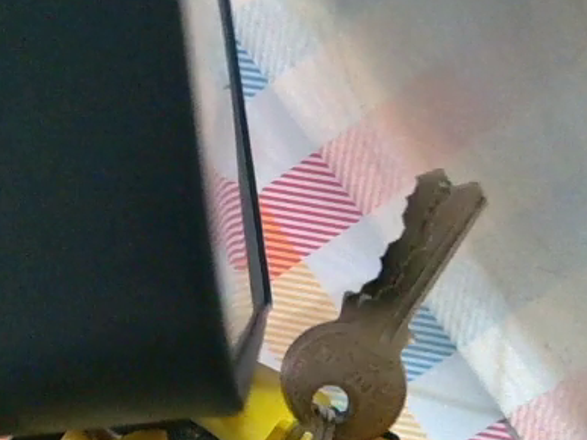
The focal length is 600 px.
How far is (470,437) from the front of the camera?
0.661 metres

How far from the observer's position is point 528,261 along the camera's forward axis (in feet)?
0.665

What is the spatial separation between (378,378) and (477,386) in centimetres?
63.2

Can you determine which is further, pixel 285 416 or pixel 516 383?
pixel 516 383

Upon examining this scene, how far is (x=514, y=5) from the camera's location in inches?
4.41

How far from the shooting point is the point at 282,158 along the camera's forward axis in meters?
0.653

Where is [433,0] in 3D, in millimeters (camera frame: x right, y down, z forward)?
(31, -50, 140)

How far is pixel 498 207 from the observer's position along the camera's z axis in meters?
0.194

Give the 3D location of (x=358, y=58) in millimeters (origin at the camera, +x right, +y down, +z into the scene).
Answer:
(24, -60, 228)

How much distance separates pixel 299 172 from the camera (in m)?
0.653

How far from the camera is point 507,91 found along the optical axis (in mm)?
137

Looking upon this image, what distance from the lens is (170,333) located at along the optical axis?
60 mm

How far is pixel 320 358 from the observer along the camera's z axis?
0.080 metres

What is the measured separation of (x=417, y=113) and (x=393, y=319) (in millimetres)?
138

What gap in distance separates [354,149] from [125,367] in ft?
1.071

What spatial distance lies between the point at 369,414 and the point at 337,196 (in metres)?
0.578

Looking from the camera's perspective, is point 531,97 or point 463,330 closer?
point 531,97

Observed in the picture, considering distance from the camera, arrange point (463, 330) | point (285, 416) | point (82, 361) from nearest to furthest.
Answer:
1. point (82, 361)
2. point (285, 416)
3. point (463, 330)

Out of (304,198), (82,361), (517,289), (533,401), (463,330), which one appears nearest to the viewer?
(82,361)

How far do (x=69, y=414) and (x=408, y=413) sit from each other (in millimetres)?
644

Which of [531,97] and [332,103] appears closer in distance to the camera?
[531,97]

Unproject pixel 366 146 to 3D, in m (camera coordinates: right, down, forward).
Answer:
(0.039, -0.040, 0.331)
